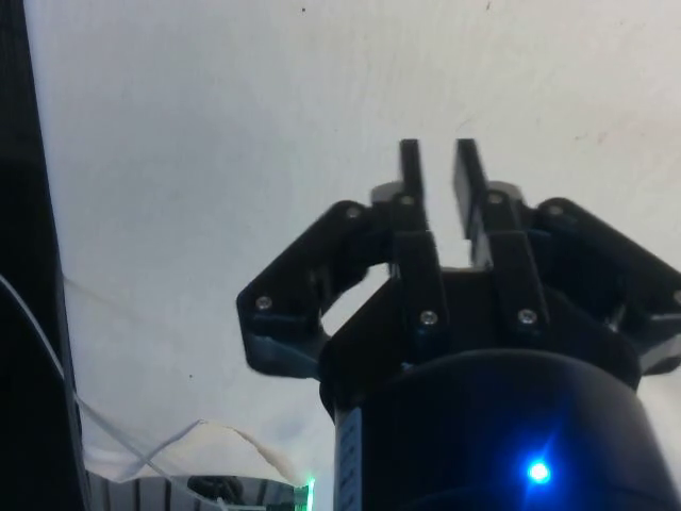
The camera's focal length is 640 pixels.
Check whether the distance from the camera to pixel column 564, row 183 exceeds 0.79m.
A) No
B) Yes
A)

Check whether the distance from the camera to pixel column 134, row 473 exceeds 2m.
A) No
B) Yes
A)

Check whether the distance from the camera to pixel column 251, row 37 exceeds 0.23m.
A) No
B) Yes
B)

Check whether the distance from the camera to pixel column 147, row 460 exceeds 0.46m.
A) Yes
B) No
A)

